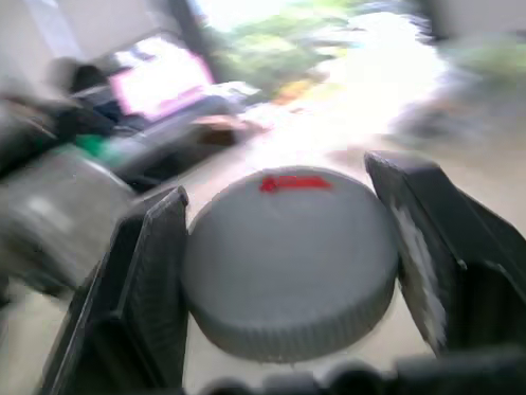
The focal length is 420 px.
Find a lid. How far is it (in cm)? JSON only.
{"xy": [290, 257], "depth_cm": 8.2}
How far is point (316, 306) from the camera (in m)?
0.073
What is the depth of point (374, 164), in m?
0.097
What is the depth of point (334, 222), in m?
0.085
